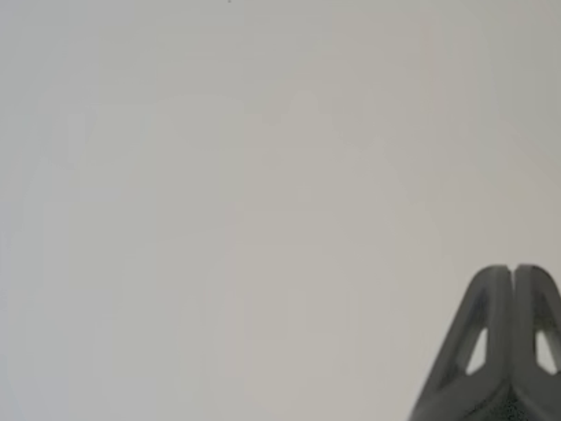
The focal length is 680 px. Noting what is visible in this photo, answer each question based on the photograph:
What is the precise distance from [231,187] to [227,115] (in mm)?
70

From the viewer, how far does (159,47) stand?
643 millimetres

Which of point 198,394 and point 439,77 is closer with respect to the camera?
point 439,77

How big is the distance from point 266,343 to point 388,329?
0.127m

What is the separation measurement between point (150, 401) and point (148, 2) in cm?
42.0

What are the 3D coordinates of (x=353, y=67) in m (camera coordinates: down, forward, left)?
(-0.126, 0.608, -0.062)

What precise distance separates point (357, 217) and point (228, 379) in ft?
0.782

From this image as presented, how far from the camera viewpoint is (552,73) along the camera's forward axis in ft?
1.801

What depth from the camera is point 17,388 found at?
830 mm

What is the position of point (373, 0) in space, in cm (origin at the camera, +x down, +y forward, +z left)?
(-18.0, 58.1, -7.6)

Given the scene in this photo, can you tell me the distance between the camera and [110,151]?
2.314 feet

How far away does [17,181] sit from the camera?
2.434ft

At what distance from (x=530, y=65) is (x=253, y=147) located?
10.46 inches

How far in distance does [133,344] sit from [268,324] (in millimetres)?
143

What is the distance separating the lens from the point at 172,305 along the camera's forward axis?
75.2cm

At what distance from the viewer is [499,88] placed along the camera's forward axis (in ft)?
1.860

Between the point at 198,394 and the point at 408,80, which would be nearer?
the point at 408,80

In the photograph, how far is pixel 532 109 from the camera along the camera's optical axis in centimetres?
56.4

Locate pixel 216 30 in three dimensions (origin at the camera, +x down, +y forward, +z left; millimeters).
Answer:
(-155, 624, 53)

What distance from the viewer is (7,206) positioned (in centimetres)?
75.5
